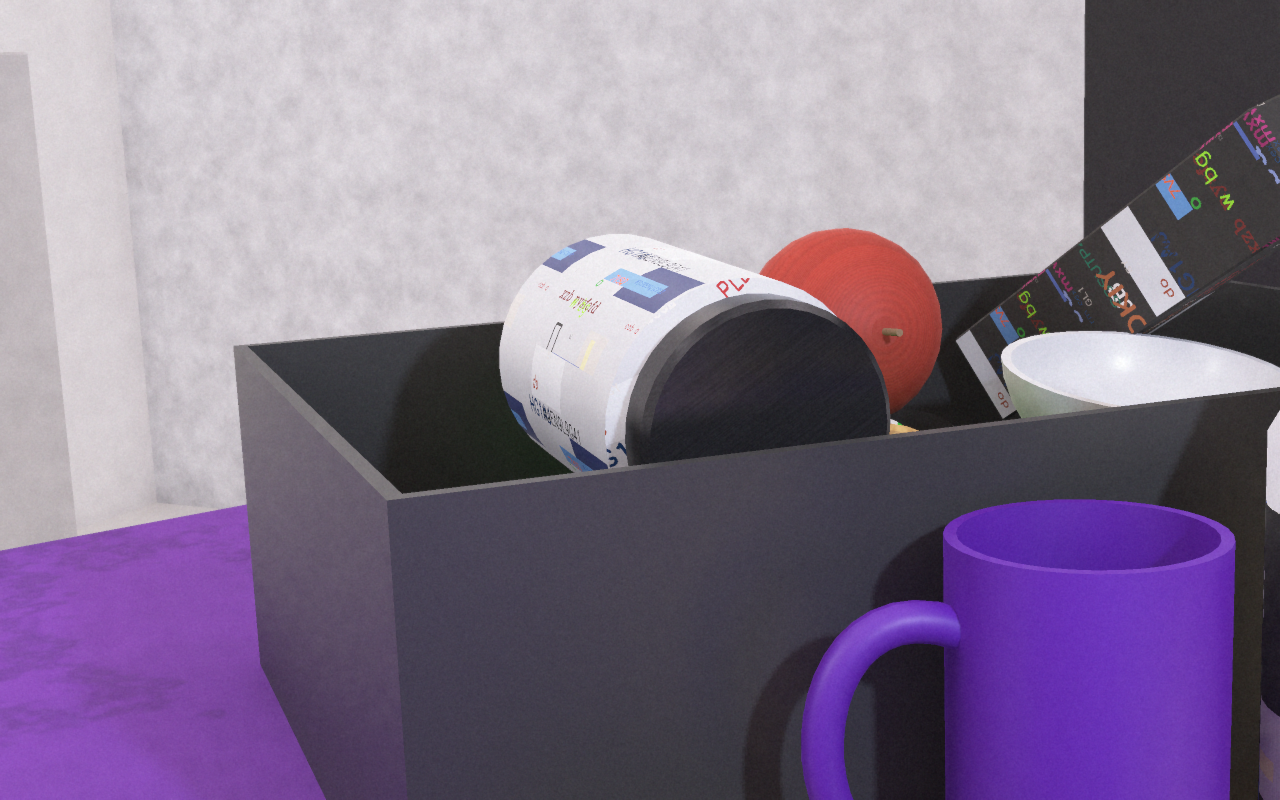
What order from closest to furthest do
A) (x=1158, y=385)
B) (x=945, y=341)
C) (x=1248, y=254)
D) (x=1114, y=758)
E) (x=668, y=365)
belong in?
(x=1114, y=758) < (x=668, y=365) < (x=1248, y=254) < (x=1158, y=385) < (x=945, y=341)

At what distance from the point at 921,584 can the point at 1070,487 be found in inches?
1.89

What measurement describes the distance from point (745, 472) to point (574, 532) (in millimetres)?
45

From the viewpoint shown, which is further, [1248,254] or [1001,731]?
[1248,254]

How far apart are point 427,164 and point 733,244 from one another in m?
0.703

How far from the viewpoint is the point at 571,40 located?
342.0 cm

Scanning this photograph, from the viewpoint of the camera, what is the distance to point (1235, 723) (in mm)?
488

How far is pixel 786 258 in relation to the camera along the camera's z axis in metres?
0.606

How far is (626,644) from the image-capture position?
1.377 ft

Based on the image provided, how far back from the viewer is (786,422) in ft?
1.480

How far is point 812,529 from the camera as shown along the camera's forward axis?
0.432 meters

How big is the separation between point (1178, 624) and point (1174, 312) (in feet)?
0.851

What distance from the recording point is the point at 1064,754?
0.390 metres

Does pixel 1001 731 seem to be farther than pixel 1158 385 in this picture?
No

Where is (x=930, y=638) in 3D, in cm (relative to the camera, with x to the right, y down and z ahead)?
(6.7, 5.5, 40.5)

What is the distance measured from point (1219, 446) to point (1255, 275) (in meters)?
0.746

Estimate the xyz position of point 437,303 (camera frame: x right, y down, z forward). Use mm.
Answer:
(-422, -201, 3678)

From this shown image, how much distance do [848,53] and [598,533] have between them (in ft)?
9.373

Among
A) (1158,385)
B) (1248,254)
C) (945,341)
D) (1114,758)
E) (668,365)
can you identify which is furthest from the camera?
(945,341)

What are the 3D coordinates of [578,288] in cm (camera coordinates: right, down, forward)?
(-1.8, -3.2, 51.0)

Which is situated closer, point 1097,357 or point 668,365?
point 668,365

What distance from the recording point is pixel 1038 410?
1.825 feet

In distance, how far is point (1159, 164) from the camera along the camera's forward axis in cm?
121.5
